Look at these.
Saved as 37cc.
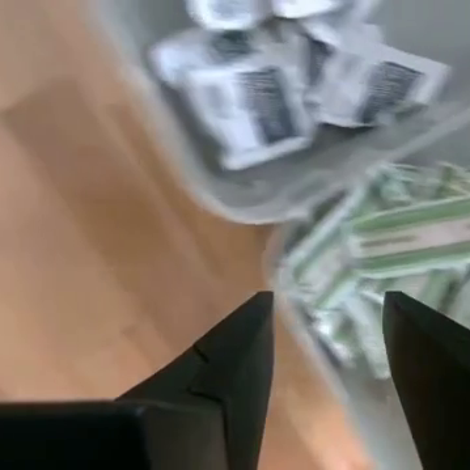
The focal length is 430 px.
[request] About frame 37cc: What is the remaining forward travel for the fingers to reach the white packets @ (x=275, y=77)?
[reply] 125mm.
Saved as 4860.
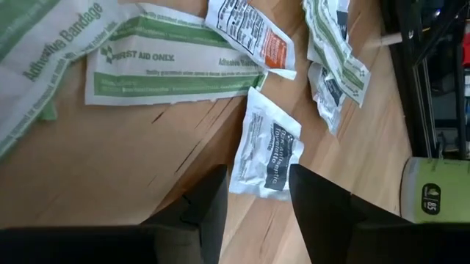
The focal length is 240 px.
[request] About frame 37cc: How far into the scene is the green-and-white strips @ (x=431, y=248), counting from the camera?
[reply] 219mm.
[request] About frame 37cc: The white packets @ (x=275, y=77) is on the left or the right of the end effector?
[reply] Left.
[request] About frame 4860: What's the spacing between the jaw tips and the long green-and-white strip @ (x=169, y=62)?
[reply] 61mm.
